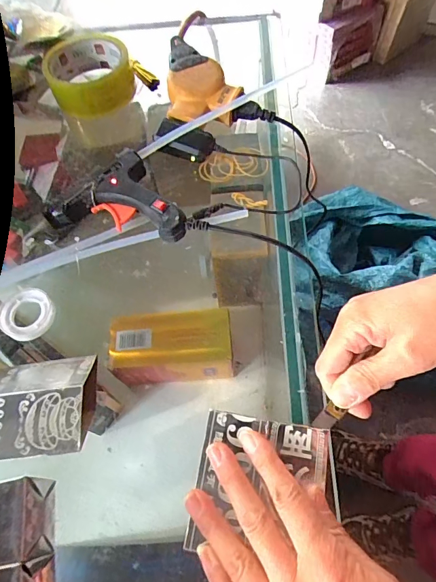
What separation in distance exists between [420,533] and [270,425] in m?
0.727

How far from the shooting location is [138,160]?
348 mm

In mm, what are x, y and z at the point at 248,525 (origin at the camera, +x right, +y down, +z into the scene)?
(17, 136, 227)

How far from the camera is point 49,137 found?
0.625 metres

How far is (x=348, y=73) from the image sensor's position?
1569 millimetres

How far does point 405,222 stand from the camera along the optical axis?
107.4 centimetres

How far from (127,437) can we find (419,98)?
5.576ft

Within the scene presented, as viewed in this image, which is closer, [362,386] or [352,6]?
[362,386]

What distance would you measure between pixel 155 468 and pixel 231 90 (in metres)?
0.431

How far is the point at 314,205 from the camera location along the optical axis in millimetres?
1142

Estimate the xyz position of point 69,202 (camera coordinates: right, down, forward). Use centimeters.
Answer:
(-12.8, -7.7, 33.8)

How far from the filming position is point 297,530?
217mm

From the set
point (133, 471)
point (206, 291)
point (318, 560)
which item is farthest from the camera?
point (206, 291)

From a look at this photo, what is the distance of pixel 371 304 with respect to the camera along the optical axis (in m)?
0.253

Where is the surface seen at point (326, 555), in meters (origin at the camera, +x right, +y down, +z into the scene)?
(0.056, 0.138, 0.204)

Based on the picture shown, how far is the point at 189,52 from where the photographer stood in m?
0.401

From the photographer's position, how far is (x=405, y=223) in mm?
1074

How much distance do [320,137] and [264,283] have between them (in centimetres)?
116.6

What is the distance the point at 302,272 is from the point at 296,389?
9.9 cm

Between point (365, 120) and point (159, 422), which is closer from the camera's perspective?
point (159, 422)

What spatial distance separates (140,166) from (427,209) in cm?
128.1

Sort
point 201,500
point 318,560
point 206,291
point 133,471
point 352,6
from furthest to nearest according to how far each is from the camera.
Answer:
point 352,6, point 206,291, point 133,471, point 201,500, point 318,560
